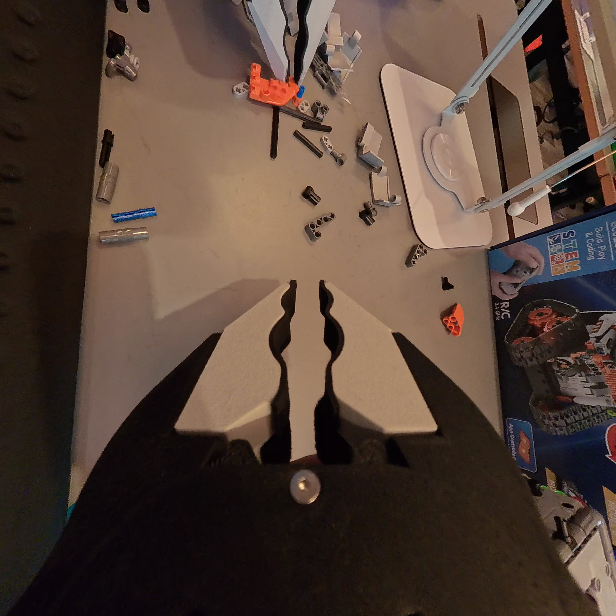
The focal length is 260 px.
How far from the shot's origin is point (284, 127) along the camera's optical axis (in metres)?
0.227

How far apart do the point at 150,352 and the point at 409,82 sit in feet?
1.356

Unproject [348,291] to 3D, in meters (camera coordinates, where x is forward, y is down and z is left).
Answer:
(0.237, -0.015, -0.038)

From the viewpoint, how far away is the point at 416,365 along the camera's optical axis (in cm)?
8.2

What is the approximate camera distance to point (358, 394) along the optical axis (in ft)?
0.237

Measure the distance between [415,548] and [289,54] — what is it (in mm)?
345

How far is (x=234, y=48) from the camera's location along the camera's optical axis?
0.214 metres

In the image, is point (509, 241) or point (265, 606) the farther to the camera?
point (509, 241)

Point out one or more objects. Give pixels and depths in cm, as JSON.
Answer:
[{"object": "blue pin", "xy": [133, 214], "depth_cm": 15.8}, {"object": "printed toy box", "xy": [560, 333], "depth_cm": 28.0}]

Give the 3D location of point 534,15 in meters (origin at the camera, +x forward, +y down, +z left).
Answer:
(0.241, -0.272, -0.211)

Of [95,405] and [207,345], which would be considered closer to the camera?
[207,345]

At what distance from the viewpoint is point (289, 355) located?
0.659 feet

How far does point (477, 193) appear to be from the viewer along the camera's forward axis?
14.17 inches

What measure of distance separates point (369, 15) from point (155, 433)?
1.513 ft

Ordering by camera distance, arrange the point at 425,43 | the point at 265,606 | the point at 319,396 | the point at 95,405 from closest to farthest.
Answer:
the point at 265,606, the point at 95,405, the point at 319,396, the point at 425,43

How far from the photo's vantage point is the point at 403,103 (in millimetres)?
310

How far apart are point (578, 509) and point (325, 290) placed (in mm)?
209

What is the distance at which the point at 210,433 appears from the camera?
6.2 centimetres
